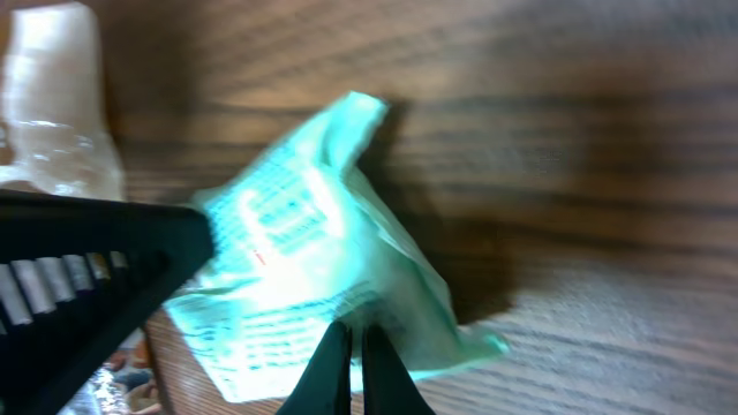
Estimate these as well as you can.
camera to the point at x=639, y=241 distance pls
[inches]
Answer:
Around 3.3 inches
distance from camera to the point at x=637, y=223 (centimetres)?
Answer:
Around 8.3 centimetres
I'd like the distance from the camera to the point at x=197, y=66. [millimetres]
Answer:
Around 127 millimetres
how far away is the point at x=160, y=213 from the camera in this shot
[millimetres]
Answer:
Around 110 millimetres
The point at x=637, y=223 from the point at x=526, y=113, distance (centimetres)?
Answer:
Around 3.5 centimetres
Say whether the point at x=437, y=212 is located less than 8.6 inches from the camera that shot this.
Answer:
Yes
